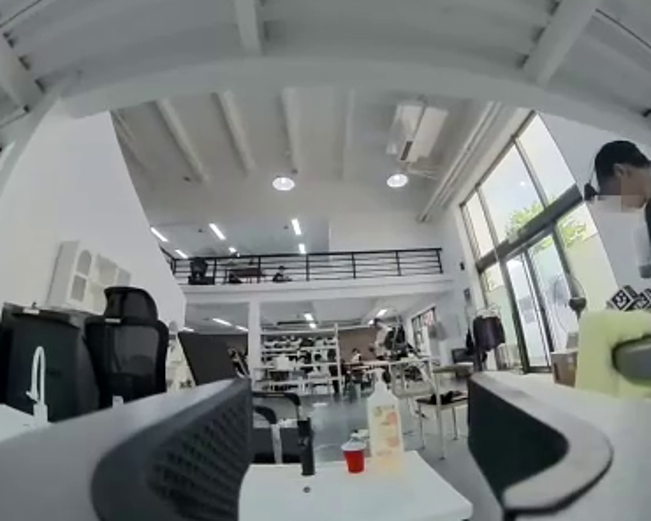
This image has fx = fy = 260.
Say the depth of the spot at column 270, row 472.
71 centimetres, roughly.
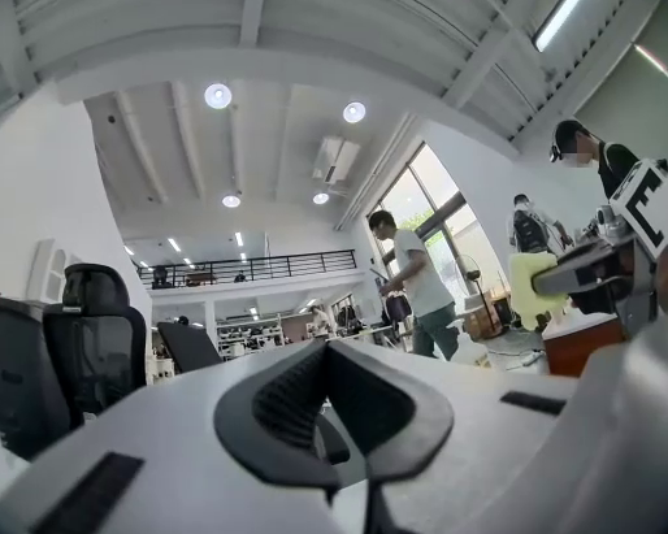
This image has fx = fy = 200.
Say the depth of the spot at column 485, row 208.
283 centimetres, roughly.
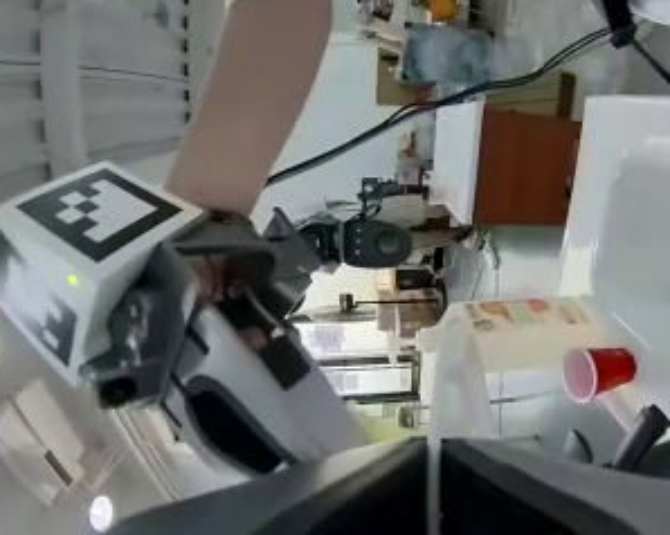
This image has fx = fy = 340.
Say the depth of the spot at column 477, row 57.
231 centimetres, roughly.
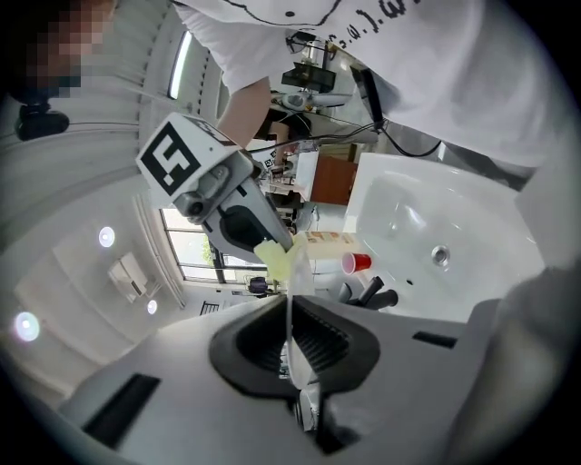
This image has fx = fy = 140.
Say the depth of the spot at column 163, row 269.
368 centimetres, roughly.
